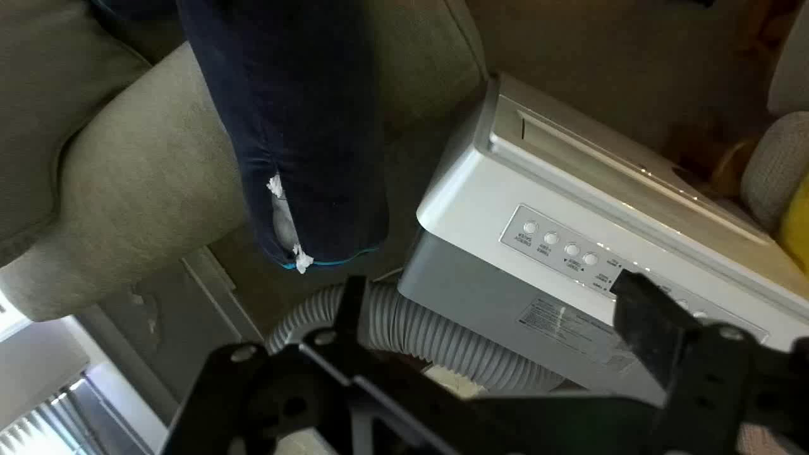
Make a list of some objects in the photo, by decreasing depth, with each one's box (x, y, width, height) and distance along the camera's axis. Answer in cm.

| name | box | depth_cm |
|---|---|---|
| gray corrugated hose | [267, 283, 297, 109] | 81.2 |
| beige sofa | [0, 0, 487, 320] | 68.2 |
| dark blue pillow | [178, 0, 210, 267] | 47.6 |

